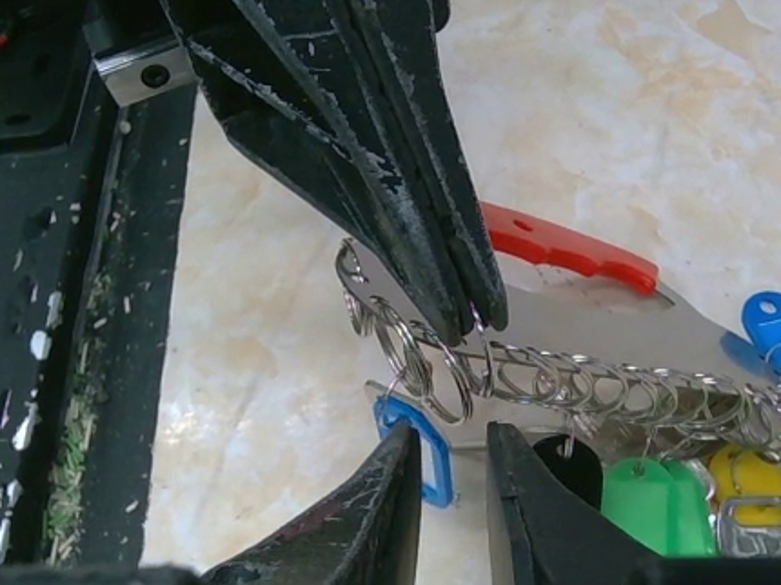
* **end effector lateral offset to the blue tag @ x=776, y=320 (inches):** right by 4
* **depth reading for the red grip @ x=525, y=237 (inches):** 9
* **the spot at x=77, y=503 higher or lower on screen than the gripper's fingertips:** lower
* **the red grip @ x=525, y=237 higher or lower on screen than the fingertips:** higher
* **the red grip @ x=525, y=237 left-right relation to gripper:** right
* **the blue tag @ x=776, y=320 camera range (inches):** 9
